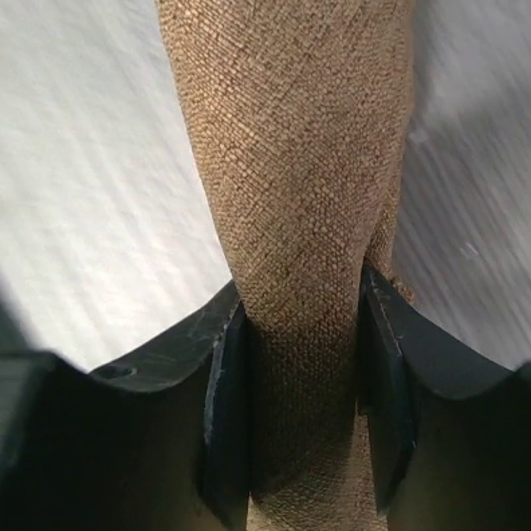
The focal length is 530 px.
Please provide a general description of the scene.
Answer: A close-up view shows a brown, textured fabric positioned between two dark gripper fingers. Behind it is a blurred, light grey to white surface with faint streaks, part of which lies in shadow.
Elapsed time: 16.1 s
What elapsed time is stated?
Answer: The stated elapsed time is 16.1 s.
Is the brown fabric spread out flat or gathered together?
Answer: The brown fabric is gathered together into a narrow bundle.
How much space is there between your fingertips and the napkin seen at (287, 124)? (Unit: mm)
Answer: Something like 60 millimeters.
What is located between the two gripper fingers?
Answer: A piece of brown woven fabric is between the two gripper fingers.
